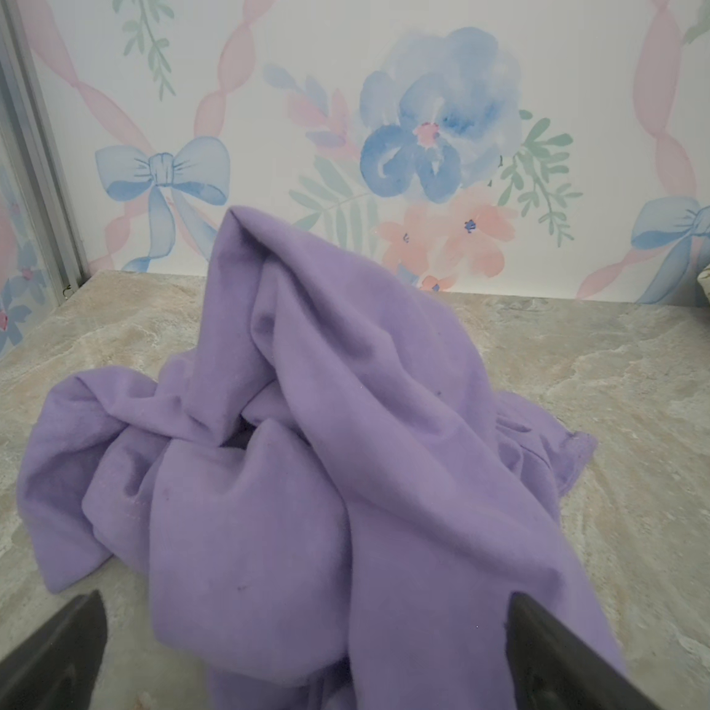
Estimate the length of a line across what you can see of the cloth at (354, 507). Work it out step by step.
Physical span ≈ 16.3 cm
Edges: (209, 669), (483, 365)
Apparent span = sqrt((483 - 209)^2 + (669 - 365)^2) = 409 px
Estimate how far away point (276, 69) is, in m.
0.380
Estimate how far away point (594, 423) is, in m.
0.296
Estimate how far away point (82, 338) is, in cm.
35.9
